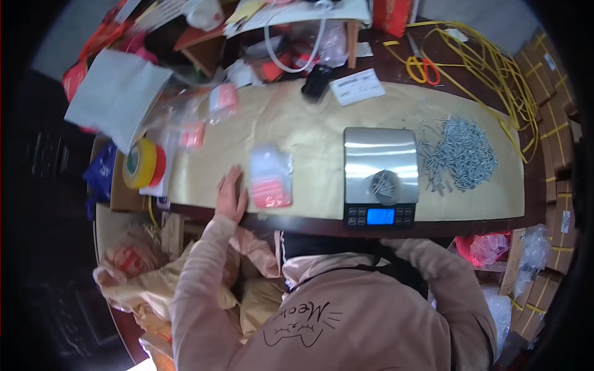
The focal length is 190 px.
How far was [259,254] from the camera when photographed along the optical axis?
596 mm

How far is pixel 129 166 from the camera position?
391mm

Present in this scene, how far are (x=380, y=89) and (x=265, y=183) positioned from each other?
377 millimetres

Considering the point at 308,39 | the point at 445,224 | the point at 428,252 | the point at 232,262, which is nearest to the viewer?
the point at 428,252

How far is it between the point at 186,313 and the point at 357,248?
0.410 metres

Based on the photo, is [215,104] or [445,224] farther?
[215,104]

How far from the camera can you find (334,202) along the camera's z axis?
0.417 metres

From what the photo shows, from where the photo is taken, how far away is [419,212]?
1.199 ft

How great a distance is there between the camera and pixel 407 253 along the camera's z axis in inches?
14.68

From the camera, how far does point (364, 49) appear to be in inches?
16.84

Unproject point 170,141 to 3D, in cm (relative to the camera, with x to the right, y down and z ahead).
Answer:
(-37.4, -12.7, 45.8)

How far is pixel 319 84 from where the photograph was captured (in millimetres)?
434

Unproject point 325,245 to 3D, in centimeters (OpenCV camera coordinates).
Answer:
(7.4, 16.3, 48.2)

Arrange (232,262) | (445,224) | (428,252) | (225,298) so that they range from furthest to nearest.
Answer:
1. (232,262)
2. (225,298)
3. (445,224)
4. (428,252)

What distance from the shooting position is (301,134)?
17.62 inches

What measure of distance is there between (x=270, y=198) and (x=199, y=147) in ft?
0.881

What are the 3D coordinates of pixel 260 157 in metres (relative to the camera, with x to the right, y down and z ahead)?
(-0.088, -0.063, 0.443)

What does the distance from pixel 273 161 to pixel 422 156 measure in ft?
1.167

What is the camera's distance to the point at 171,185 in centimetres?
48.3

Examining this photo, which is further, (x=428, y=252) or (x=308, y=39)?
(x=308, y=39)

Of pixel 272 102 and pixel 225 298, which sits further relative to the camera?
pixel 225 298

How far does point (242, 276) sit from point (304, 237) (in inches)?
23.22

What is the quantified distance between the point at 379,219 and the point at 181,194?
0.538 m
